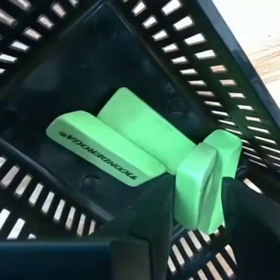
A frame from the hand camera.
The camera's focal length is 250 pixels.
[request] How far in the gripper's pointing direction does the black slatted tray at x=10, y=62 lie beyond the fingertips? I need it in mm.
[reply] About 9 millimeters.
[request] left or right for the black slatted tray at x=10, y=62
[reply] Left.
